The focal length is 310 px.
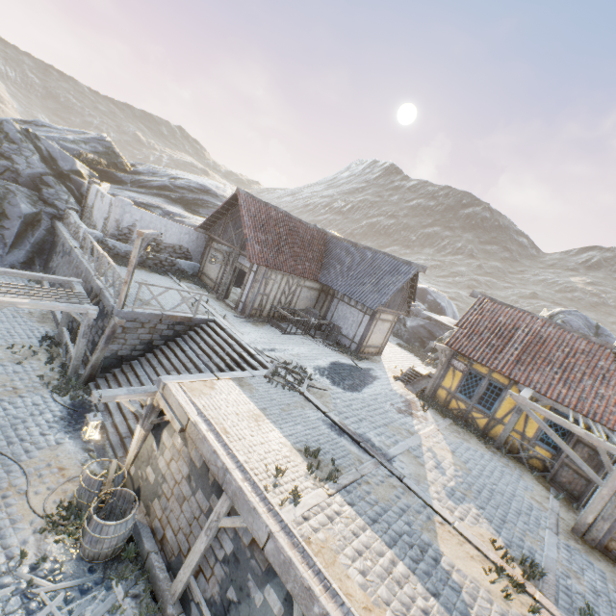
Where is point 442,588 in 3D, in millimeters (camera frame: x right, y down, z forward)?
(2469, 5160, 5664)

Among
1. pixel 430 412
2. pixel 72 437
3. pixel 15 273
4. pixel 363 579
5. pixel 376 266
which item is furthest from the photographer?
pixel 376 266

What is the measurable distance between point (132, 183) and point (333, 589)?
111 ft

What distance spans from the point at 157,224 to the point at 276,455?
1544 cm

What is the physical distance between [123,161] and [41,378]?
26.4 metres

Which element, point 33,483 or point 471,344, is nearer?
point 33,483

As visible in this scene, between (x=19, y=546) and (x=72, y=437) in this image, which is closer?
(x=19, y=546)

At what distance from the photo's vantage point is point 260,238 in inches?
630

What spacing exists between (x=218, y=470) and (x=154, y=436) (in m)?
2.96

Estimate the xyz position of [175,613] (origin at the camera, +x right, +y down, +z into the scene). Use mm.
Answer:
(-2639, 6093, 6141)

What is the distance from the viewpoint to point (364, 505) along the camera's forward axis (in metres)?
6.85

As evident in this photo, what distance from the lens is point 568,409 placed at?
1161 centimetres

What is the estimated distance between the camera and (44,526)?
6.85 m

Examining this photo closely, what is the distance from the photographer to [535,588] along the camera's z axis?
6551mm

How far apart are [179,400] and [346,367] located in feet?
29.7

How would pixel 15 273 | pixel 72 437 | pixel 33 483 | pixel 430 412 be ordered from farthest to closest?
1. pixel 430 412
2. pixel 15 273
3. pixel 72 437
4. pixel 33 483

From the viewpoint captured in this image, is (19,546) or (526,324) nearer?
(19,546)

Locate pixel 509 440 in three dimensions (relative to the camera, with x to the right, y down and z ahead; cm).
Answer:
(845, 555, 1291)

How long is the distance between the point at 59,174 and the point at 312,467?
25539 millimetres

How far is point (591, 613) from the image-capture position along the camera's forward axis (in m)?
6.36

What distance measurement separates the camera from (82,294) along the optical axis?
11883 mm

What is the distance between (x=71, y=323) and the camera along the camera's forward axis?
45.8 feet

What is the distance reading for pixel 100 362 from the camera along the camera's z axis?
11.7 m
